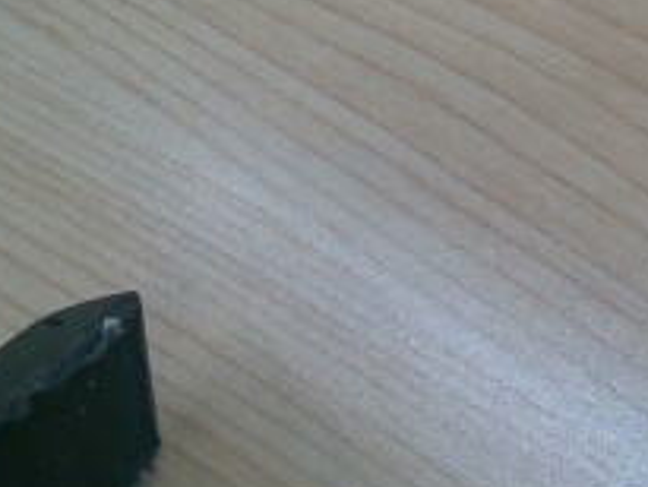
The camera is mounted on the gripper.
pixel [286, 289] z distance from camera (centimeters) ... 11.2
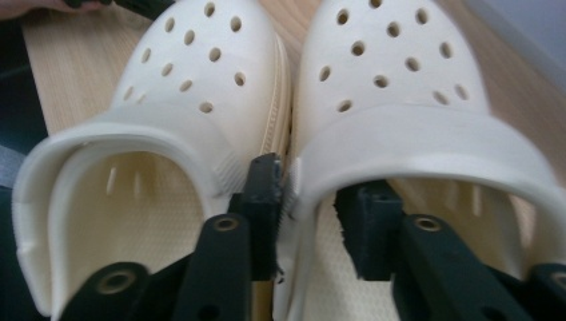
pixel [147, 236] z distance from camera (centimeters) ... 17.1
